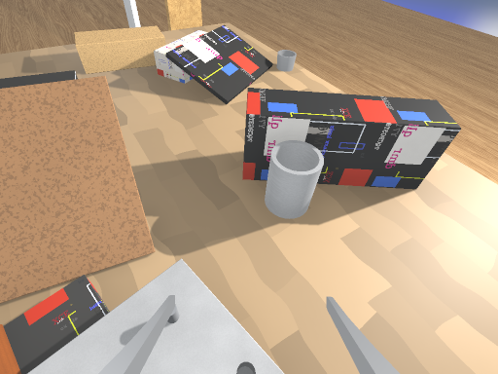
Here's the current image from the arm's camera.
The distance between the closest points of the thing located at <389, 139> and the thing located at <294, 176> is 0.4 centimeters.
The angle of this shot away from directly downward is 43°.
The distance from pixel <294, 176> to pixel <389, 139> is 11.8 centimeters.
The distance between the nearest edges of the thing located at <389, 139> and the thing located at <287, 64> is 25.5 centimeters.
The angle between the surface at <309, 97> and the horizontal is 0°.
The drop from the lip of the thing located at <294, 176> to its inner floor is 6.2 centimeters.
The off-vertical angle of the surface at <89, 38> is 90°.
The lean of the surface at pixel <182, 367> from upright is 90°.
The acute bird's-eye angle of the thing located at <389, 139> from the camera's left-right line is 1°.
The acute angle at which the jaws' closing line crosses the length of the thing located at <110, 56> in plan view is 25°.
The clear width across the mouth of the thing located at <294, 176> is 4.3 centimeters.
